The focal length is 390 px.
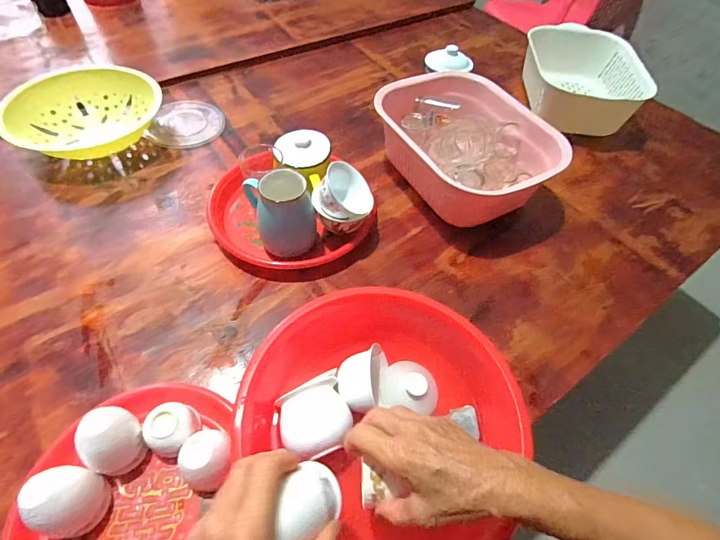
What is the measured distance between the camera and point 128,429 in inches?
15.42

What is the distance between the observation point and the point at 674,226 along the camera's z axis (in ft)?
2.22

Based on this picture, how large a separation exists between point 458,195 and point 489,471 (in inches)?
15.75

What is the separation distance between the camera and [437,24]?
1.05 meters

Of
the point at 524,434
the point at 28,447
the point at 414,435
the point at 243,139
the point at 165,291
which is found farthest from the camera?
the point at 243,139

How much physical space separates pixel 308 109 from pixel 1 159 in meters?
0.54

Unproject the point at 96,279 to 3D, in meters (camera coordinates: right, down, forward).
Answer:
(-0.369, 0.013, 0.551)

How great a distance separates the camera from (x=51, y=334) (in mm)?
497

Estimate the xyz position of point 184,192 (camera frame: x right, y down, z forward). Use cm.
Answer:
(-29.3, -12.9, 65.6)

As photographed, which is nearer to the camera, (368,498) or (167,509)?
(368,498)

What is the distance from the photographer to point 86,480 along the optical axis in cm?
37.1

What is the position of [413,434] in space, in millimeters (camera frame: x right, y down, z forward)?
(41, 128, 306)

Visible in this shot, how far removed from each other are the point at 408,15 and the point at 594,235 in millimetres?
818

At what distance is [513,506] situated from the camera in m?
0.27

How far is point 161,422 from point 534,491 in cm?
34.6

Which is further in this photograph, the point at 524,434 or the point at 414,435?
the point at 524,434

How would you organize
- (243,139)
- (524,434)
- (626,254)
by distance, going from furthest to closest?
(243,139) → (626,254) → (524,434)

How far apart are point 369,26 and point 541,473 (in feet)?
3.62

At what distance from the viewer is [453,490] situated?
0.28m

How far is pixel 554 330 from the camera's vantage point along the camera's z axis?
1.785 ft

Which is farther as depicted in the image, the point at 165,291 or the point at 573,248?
the point at 573,248

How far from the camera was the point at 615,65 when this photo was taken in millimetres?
853

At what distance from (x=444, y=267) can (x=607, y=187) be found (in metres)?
0.37
